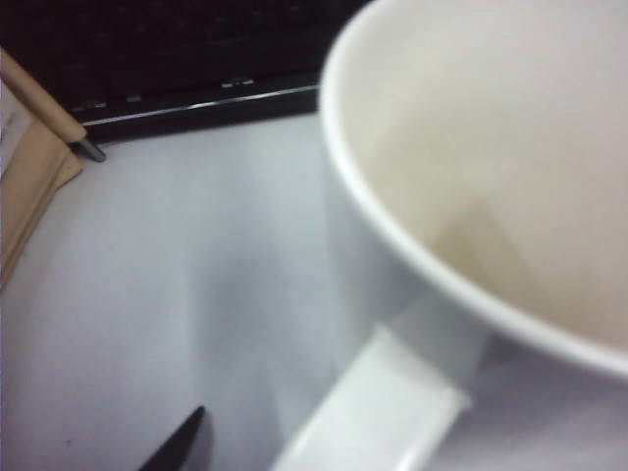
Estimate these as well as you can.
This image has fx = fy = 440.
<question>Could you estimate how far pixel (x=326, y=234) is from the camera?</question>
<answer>~19.8 cm.</answer>
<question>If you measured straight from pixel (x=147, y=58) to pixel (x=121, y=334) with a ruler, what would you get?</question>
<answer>~13.0 cm.</answer>
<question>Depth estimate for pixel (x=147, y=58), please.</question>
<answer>~21.4 cm.</answer>
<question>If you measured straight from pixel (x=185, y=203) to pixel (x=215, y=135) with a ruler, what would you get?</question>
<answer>~4.6 cm.</answer>
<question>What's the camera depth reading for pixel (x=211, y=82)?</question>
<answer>~22.1 cm.</answer>
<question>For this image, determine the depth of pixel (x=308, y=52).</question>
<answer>~22.3 cm.</answer>
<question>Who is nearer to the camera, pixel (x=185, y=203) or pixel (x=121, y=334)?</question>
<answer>Pixel (x=121, y=334).</answer>
